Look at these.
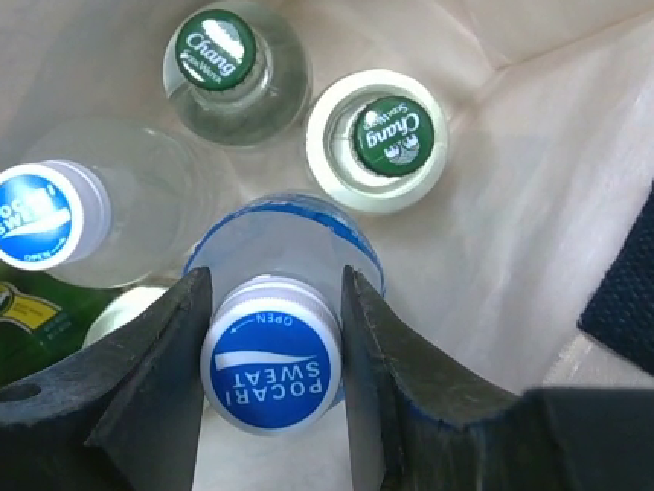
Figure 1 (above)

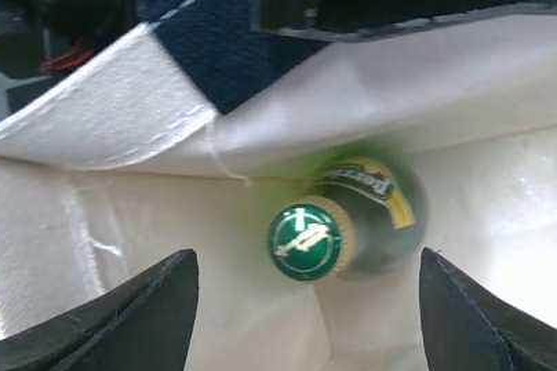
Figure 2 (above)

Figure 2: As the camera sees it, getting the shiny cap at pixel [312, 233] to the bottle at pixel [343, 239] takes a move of 1.0cm to the right, 0.2cm down and 0.2cm forward.
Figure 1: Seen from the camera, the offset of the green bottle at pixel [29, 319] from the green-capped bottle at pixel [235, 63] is 9.6cm to the left, 9.6cm down and 6.1cm forward.
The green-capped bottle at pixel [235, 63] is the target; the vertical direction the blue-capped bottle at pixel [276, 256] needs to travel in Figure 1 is up.
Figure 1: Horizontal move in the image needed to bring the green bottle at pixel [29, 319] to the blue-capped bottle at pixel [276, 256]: right.
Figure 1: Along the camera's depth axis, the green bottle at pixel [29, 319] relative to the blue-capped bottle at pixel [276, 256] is farther.
